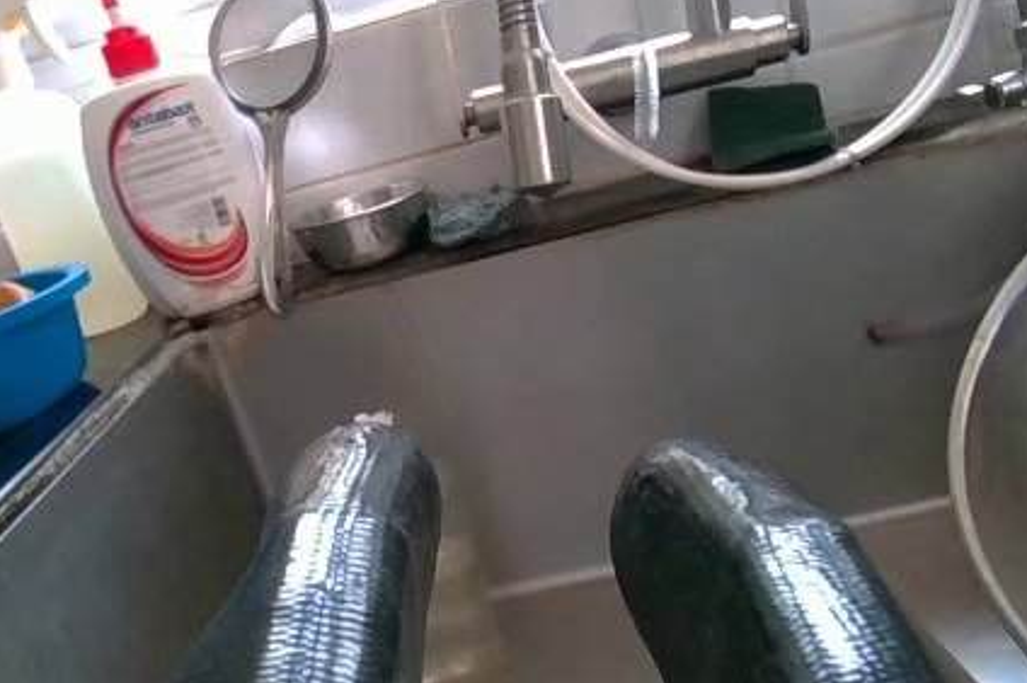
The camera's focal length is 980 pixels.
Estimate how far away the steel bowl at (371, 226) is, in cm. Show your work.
Physical span ≈ 7.2 cm
Endpoints: (306, 248), (427, 208)
Span in the image = √((427 - 306)² + (248 - 208)²) = 127 px
Depth = focal length × physical span / span in the image = 980 × 7.2 / 127 = 55.6 cm
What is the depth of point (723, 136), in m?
0.54
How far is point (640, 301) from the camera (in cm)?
54.2
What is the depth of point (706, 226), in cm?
52.5
